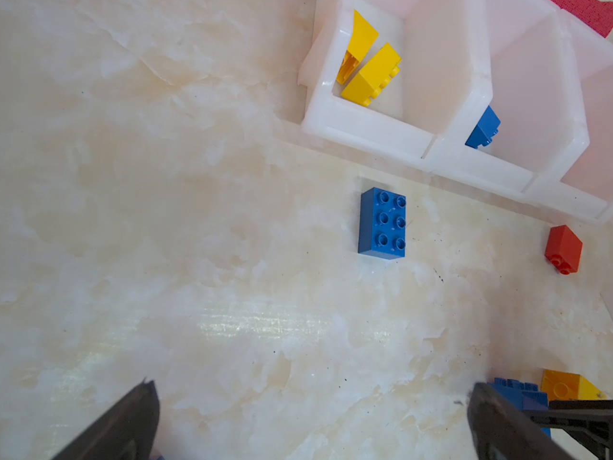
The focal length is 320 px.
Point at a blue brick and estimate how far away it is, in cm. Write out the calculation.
Location: (381, 237)
Edges: (381, 257), (385, 190)
Size in the image = √((385 − 381)² + (257 − 190)²) = 67 px
Actual size ≈ 5.0 cm
Depth = focal length × actual size / size in the image = 320 × 5.0 / 67 = 23.9 cm
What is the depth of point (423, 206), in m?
0.298
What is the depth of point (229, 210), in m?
0.224
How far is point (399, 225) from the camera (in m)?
0.257
